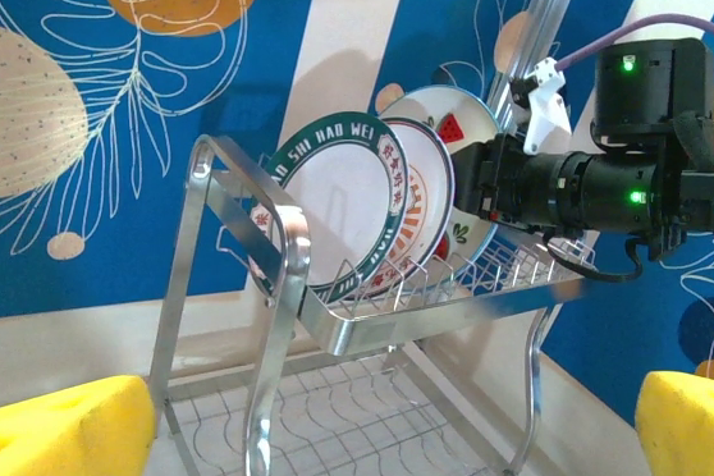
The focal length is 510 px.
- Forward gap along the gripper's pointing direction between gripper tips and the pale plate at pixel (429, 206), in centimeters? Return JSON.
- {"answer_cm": 31.8}
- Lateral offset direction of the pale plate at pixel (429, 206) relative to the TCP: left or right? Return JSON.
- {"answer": "right"}
